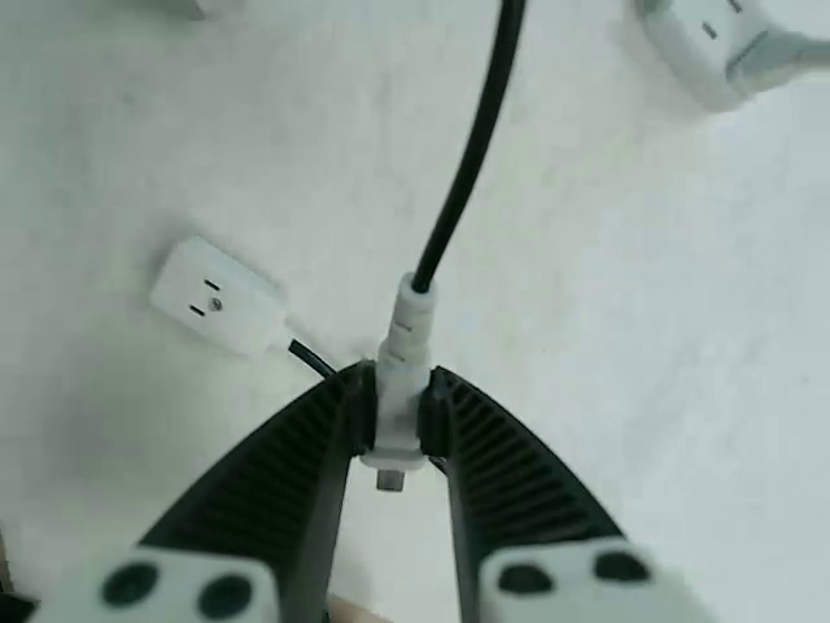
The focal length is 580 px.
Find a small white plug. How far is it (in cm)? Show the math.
Pixel: (214, 295)
Endpoints: (165, 264), (288, 339)
Size in the image = sqrt((288 - 165)**2 + (339 - 264)**2) = 144 px
Real size ~ 5.6 cm
Distance from the camera = focal length * real size / size in the image = 580 * 5.6 / 144 = 22.6 cm
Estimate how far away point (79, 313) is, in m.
0.243
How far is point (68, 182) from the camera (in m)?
0.232
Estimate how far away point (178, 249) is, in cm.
22.4
